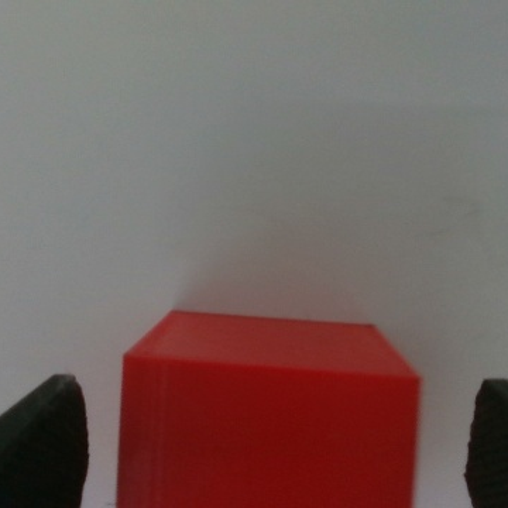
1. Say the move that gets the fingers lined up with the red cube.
left: 0.1 inches, then up: 0.5 inches
